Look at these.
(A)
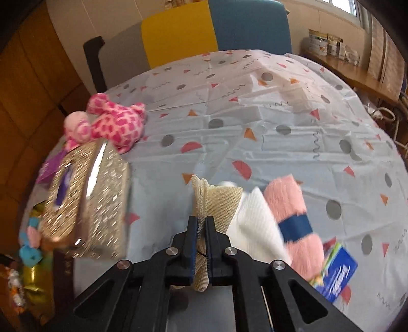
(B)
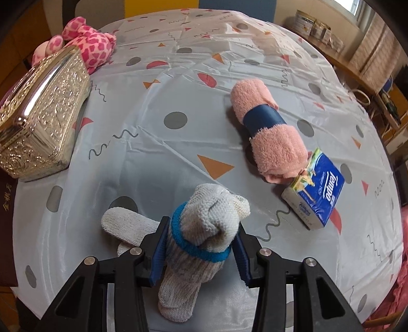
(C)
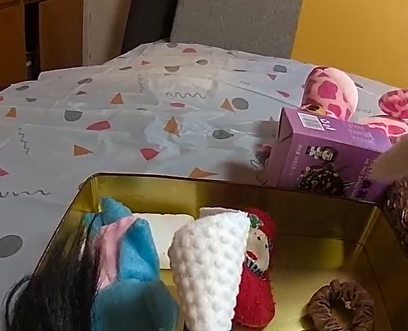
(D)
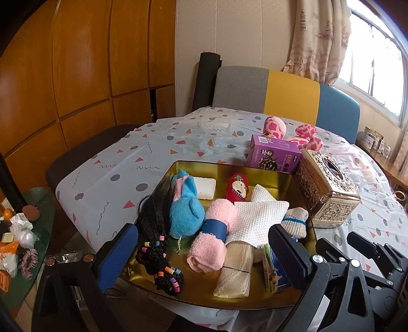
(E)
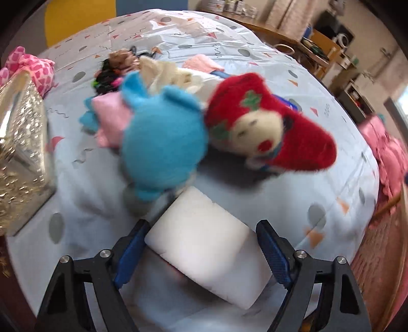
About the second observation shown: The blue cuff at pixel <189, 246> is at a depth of 84 mm.
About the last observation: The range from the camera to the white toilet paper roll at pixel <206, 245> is 92 mm.
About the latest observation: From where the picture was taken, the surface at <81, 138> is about 122 mm away.
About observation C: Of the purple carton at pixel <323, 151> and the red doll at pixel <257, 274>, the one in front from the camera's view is the red doll.
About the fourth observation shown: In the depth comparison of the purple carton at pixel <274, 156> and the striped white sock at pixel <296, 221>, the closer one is the striped white sock.
